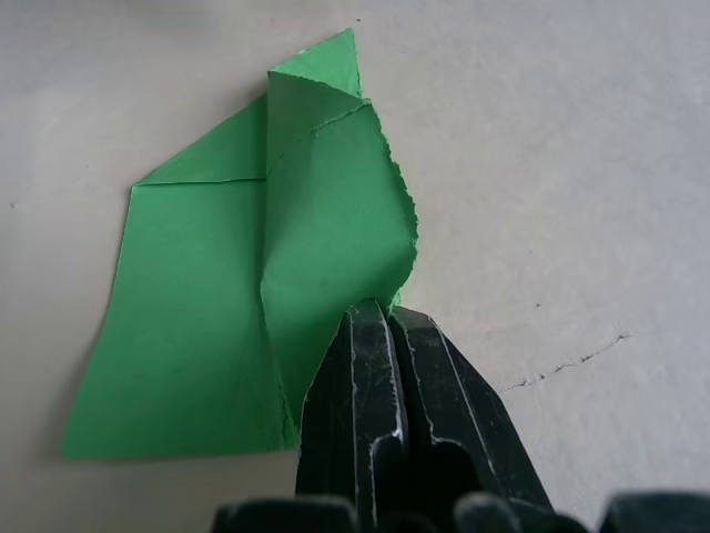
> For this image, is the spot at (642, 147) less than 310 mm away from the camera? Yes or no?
Yes.
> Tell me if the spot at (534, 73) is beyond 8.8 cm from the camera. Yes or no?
Yes.
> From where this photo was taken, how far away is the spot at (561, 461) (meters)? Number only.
0.089
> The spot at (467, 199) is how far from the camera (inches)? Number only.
4.9
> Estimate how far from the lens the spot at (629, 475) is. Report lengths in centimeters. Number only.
8.8
